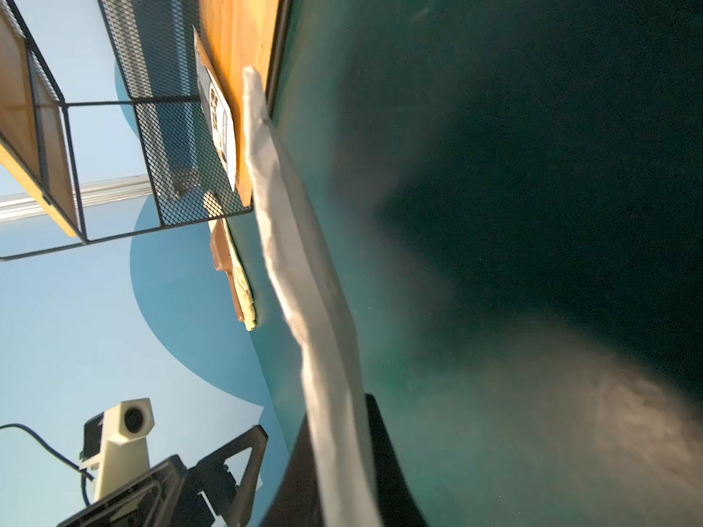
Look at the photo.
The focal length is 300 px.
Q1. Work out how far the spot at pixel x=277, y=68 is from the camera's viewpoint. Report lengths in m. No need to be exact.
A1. 0.19 m

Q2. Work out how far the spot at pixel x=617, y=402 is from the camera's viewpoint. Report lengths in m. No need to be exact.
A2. 0.08 m

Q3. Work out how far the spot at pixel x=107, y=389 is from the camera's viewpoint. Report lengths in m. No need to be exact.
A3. 0.55 m

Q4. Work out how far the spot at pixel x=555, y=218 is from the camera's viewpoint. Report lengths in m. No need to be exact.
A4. 0.08 m

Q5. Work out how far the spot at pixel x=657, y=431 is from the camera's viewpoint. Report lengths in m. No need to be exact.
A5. 0.08 m

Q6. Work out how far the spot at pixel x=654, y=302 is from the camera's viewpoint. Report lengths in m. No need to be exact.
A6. 0.07 m

